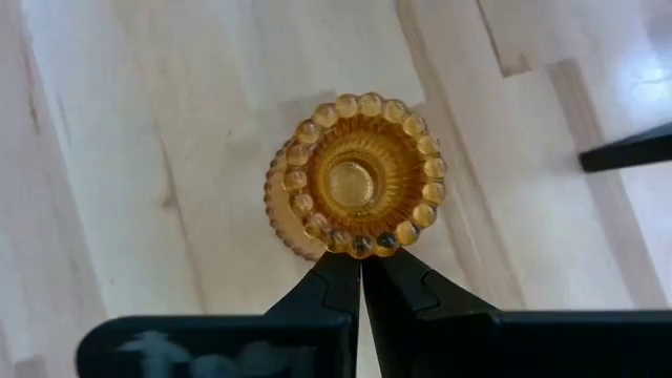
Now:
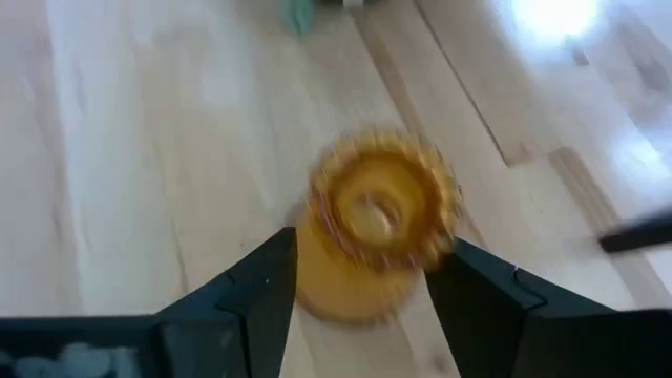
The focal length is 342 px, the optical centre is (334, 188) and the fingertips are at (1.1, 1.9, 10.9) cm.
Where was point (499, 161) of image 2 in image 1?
[495, 69]
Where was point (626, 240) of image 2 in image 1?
[605, 159]
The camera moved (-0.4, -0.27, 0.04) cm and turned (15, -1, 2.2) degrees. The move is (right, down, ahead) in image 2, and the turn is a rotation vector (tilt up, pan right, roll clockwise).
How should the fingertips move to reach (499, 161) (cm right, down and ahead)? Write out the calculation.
In image 1: (495, 69)
Lens distortion: small
Without the rotation = (495, 69) rotated by (-15, 1, -2.2) degrees = (490, 157)
Parallax in x = 490 − 499 = -9 px, too small to triangulate
Depth ≈ 18.7 cm
Right of the camera = (x − centre x) × depth / focal length = (499 − 334) × 18.7 / 342 = 9.0 cm
Down from the camera = (y − centre y) × depth / focal length = (161 − 188) × 18.7 / 342 = -1.5 cm
Offset = (right, down, depth) − fingertips = (9.0, -1.5, 18.7) − (1.1, 1.9, 10.9) = (7.9, -3.4, 7.8) cm
Between the fingers? no
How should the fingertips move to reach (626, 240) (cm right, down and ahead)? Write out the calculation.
In image 1: (605, 159)
Lens distortion: small
Without the rotation = (605, 159) rotated by (-15, 1, -2.2) degrees = (618, 239)
Parallax in x = 618 − 626 = -8 px, too small to triangulate
Depth ≈ 16.3 cm
Right of the camera ≈ 14.2 cm
Down from the camera ≈ 2.6 cm
Offset = (right, down, depth) − fingertips = (14.2, 2.6, 16.3) − (1.1, 1.9, 10.9) = (13.1, 0.7, 5.4) cm
Between the fingers? no
